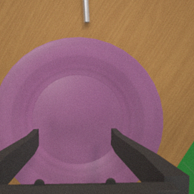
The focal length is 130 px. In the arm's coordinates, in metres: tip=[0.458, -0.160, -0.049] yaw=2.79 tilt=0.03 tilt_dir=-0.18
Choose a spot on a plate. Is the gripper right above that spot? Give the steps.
Plate: at (77, 110)
Where the gripper would land: (75, 125)
Gap right in the image ≈ 0.003 m
Gap up in the image ≈ 0.019 m
Image right, in the arm's axes = (cos(yaw), sin(yaw)) = (cos(2.79), sin(2.79)) = (-0.939, 0.344)
Image up, in the arm's axes = (-sin(yaw), cos(yaw)) = (-0.344, -0.939)
Move = gap right × image right + gap up × image up = 0.003 × (-0.939, 0.344) + 0.019 × (-0.344, -0.939) = (-0.009, -0.017) m
New position = tip + move = (0.458, -0.160) + (-0.009, -0.017) = (0.449, -0.177) m
Length of the move = √((-0.009)² + (-0.017)²) = 0.019 m
Lined up (within 0.02 m)? 0.019 < 0.02, so yes
